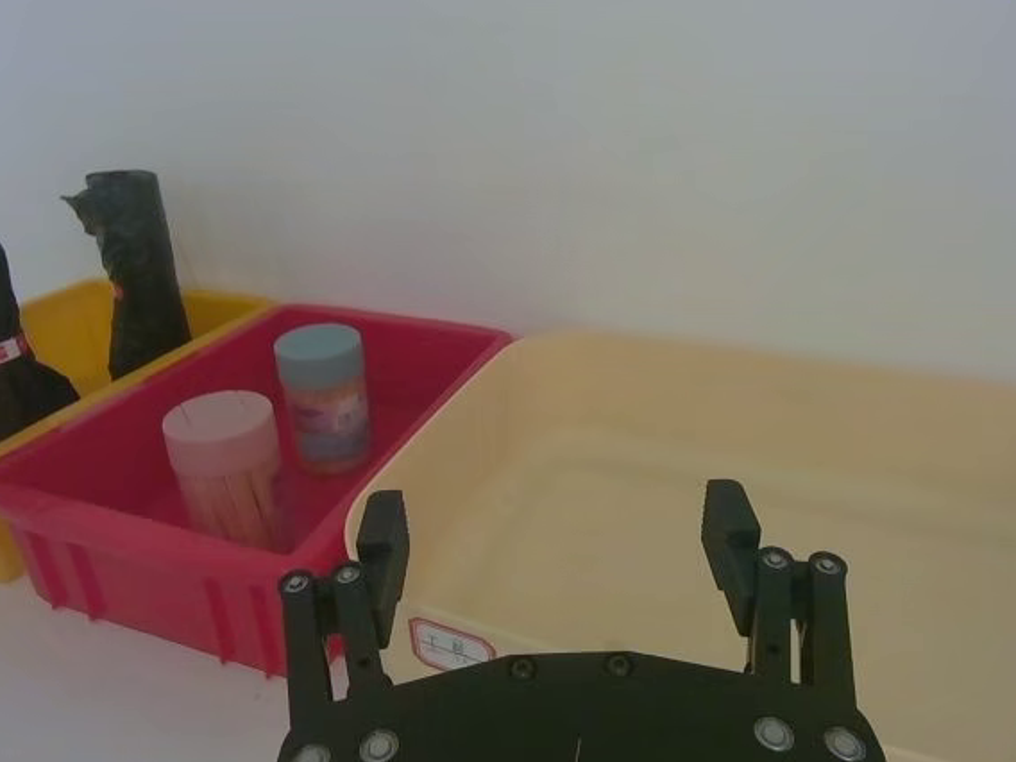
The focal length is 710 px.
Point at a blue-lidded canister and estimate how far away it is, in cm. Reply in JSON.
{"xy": [319, 356], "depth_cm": 38.8}
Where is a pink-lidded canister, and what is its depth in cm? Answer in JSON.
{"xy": [224, 455], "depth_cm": 31.3}
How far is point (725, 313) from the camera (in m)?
0.41
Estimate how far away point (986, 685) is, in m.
0.29
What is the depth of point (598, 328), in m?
0.44
